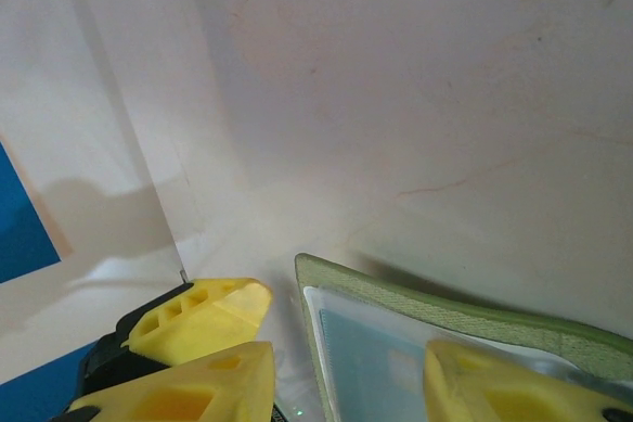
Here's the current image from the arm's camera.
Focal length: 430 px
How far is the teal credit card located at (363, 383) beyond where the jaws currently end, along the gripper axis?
0.019 meters from the fingertips.
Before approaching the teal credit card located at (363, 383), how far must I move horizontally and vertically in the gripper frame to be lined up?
It's 0.004 meters right and 0.029 meters down in the gripper's frame.
